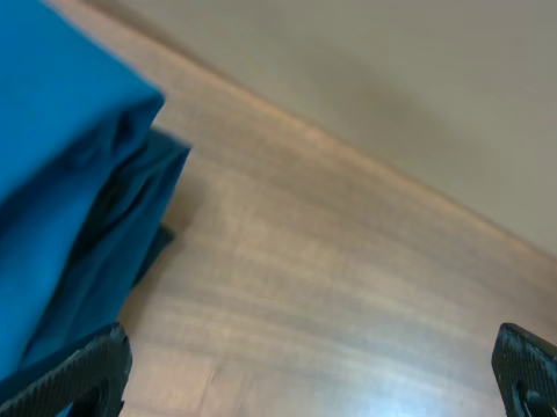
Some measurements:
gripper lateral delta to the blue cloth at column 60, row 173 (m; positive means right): -0.14
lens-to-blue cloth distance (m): 0.20
